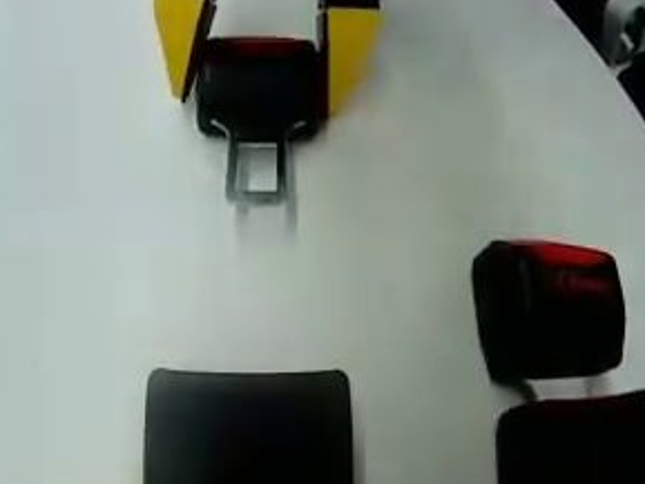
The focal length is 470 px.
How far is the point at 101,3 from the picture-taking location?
0.770 ft

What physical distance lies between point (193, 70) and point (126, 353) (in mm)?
118

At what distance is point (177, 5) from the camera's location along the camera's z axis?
16.3 cm

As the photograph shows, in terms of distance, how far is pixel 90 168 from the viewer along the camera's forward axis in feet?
0.55

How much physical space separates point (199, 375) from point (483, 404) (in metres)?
0.09

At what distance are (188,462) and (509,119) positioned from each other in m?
0.21

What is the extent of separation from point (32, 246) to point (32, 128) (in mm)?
65

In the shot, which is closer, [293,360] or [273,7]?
[293,360]

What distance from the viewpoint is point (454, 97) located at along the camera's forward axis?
21.9 cm

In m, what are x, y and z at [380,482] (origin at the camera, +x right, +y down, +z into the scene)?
(0.019, 0.069, 0.124)

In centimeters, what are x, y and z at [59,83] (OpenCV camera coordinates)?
(-12.2, -7.9, 19.1)

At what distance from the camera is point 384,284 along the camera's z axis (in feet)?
0.52

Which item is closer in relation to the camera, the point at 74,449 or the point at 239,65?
the point at 74,449

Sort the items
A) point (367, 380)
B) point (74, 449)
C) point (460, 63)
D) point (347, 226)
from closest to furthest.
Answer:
point (74, 449), point (367, 380), point (347, 226), point (460, 63)

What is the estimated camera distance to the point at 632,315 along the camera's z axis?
17.0 cm

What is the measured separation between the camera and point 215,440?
0.307ft

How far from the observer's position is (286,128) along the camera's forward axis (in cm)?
17.5

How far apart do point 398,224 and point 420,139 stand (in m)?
0.05

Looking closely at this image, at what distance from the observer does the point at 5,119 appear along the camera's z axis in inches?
6.93

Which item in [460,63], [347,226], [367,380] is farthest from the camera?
[460,63]

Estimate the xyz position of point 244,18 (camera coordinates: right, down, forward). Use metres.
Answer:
(-0.038, -0.122, 0.233)

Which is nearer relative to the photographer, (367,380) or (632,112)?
(367,380)

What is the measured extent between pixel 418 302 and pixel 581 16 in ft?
2.47
